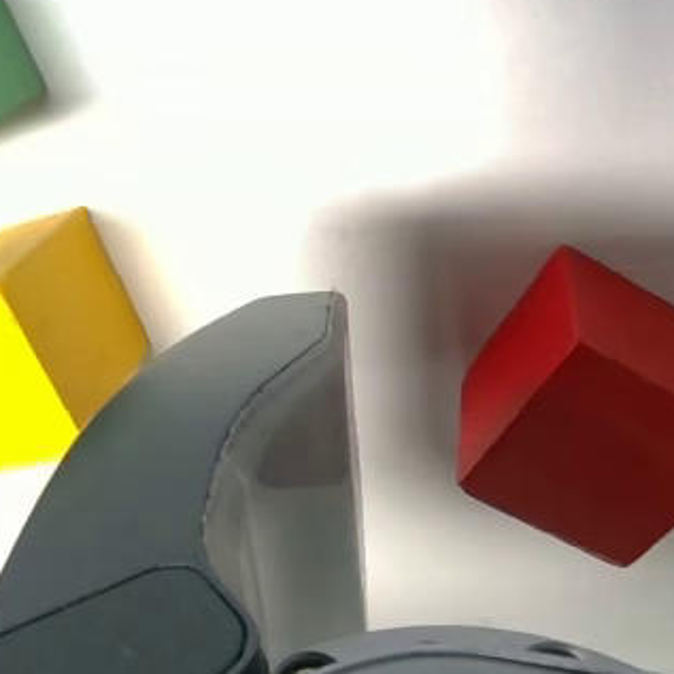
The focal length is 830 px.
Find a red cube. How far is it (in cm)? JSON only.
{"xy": [604, 413], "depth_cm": 14.8}
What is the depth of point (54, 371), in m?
0.164
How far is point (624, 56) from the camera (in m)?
0.151
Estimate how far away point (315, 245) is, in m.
0.182
